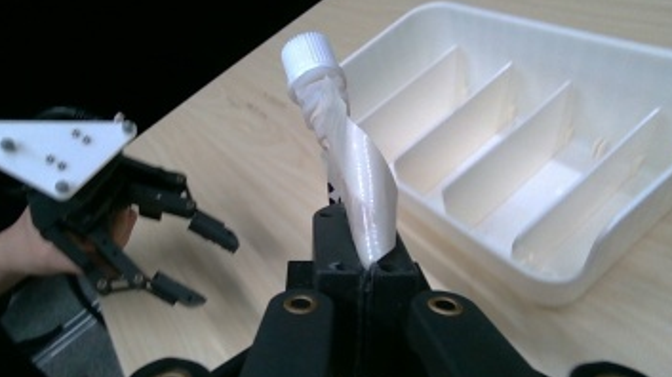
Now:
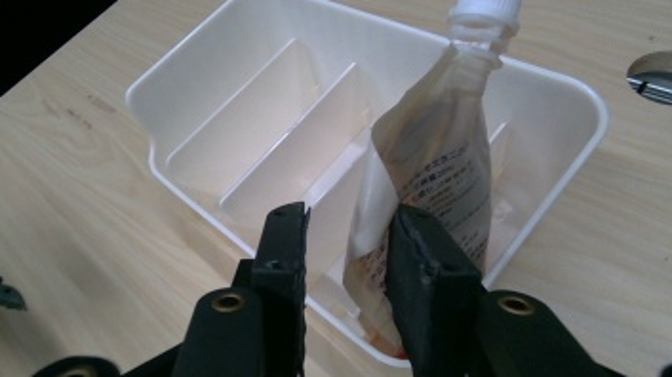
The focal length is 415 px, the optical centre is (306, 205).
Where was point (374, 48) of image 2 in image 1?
[530, 51]
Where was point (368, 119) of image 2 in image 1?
[513, 114]
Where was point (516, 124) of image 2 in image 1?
[663, 111]
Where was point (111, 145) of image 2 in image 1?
[283, 131]
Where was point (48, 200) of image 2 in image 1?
[232, 168]
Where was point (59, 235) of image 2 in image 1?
[241, 193]
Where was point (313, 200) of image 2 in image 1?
[458, 178]
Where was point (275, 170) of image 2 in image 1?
[435, 143]
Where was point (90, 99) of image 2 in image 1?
[265, 97]
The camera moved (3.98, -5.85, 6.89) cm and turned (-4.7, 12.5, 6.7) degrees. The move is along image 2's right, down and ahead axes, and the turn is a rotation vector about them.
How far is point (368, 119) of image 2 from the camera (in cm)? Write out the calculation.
Same point in image 1: (513, 114)
Lens distortion: small
Without the rotation = (513, 114) rotated by (4.7, -12.5, -6.7) degrees = (400, 69)
Shift in y = 69 - 119 = -50 px
Pixels from centre = 69 - 205 = -136 px
Depth = (focal length * move down - pixels from centre * move ahead) / shift = (415 * (-5.85) - (-136) * 6.89) / (-50) = (-2427.75 - (-937.04)) / (-50) = -1490.71 / (-50) = 29.8 cm
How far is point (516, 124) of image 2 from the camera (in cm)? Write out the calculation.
Same point in image 1: (663, 111)
Lens distortion: small
Without the rotation = (663, 111) rotated by (4.7, -12.5, -6.7) degrees = (522, 59)
Shift in y = 59 - 124 = -65 px
Pixels from centre = 59 - 205 = -146 px
Depth = (focal length * move down - pixels from centre * move ahead) / shift = (415 * (-5.85) - (-146) * 6.89) / (-65) = (-2427.75 - (-1005.94)) / (-65) = -1421.81 / (-65) = 21.9 cm
